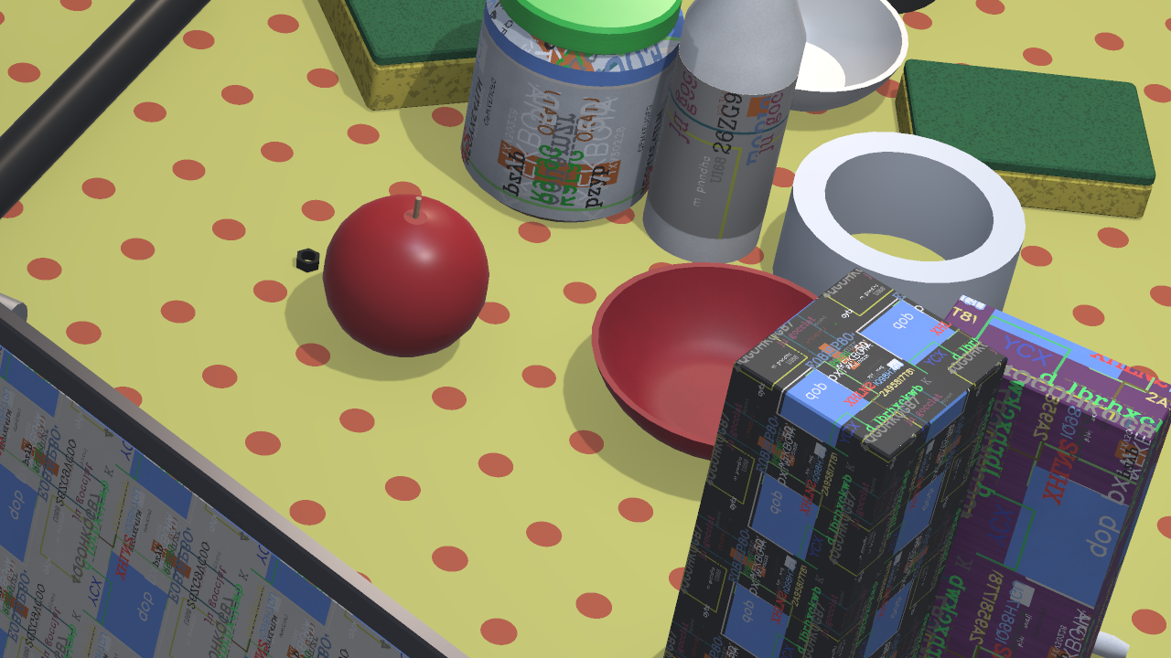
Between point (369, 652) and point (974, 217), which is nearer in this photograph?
point (369, 652)

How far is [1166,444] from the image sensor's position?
168.2 cm

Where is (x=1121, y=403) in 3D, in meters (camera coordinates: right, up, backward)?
(0.199, -0.028, -1.437)

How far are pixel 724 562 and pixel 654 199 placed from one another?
0.32 metres

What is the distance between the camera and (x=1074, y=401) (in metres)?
1.43

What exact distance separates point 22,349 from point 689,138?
477mm

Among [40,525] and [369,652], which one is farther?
[40,525]

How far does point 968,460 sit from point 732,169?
29.3 centimetres

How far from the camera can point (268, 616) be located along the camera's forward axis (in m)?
1.24

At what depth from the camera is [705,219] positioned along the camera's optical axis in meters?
1.71

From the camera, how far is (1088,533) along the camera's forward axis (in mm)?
1462

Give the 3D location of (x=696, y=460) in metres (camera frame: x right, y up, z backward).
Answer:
(0.047, -0.055, -1.627)

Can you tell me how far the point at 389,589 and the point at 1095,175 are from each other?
43.3 cm

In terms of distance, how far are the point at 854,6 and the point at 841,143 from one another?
0.482 ft

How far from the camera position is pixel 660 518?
5.237 ft

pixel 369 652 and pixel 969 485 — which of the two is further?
pixel 969 485

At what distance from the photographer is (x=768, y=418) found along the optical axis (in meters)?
1.39

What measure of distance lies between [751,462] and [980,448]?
0.09m

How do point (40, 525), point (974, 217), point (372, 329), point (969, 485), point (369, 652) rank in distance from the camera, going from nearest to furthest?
point (369, 652) < point (40, 525) < point (969, 485) < point (372, 329) < point (974, 217)

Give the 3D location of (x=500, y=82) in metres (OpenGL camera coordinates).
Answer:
(-0.037, 0.108, -1.694)

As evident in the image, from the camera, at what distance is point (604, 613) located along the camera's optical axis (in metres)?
1.55

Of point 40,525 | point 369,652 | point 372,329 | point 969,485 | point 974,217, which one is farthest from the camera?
point 974,217

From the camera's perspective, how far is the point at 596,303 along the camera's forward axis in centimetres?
169.4
